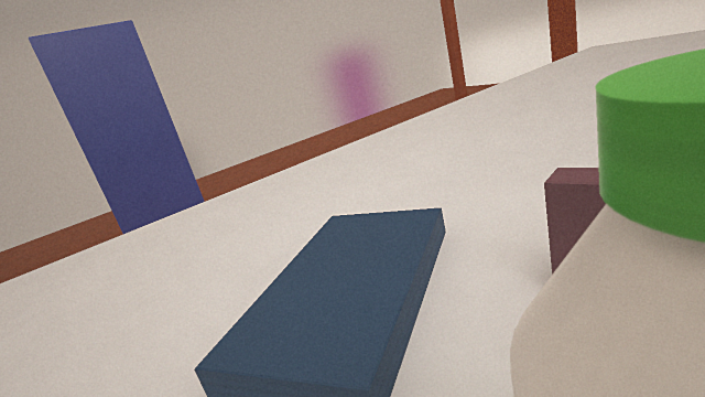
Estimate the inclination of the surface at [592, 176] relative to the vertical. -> About 89°
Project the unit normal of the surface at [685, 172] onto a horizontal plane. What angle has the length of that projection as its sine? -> About 90°
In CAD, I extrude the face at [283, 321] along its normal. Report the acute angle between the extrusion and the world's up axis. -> About 0°
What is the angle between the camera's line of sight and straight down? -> About 70°
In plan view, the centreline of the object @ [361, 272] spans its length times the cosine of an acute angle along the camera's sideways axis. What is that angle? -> About 69°
